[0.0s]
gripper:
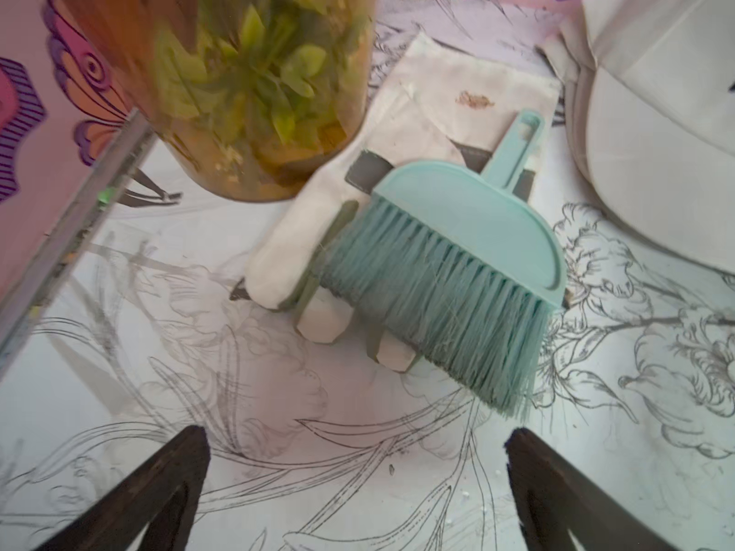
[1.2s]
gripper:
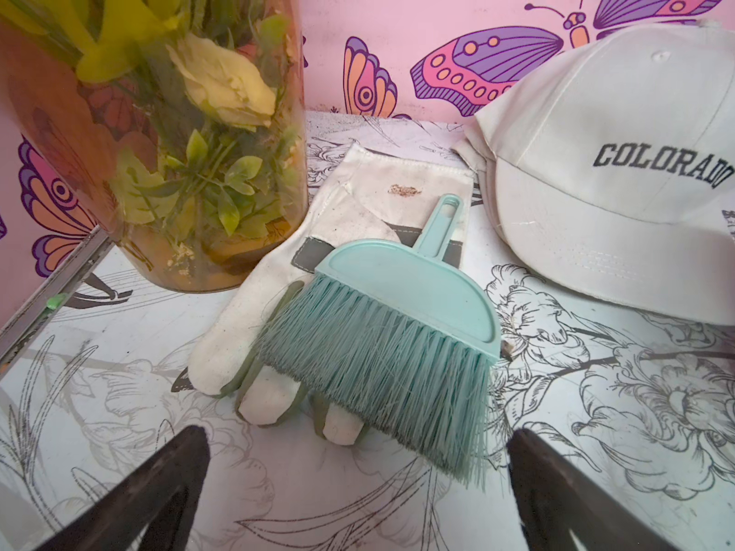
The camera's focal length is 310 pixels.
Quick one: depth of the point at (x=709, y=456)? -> 16.7 centimetres
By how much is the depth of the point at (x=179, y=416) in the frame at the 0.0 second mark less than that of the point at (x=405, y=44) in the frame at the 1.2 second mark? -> 18.2 centimetres
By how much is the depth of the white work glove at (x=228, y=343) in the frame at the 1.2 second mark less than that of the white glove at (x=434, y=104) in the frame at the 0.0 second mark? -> 6.4 centimetres
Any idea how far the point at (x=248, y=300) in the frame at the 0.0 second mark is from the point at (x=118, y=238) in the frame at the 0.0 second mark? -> 9.7 centimetres
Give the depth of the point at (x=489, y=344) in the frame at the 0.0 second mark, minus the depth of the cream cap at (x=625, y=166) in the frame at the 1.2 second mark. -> -5.0 centimetres
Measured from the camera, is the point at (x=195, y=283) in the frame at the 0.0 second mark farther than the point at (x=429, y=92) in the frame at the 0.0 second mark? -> Nope
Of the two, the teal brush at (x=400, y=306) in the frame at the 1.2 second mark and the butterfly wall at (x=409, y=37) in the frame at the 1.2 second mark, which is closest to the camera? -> The teal brush
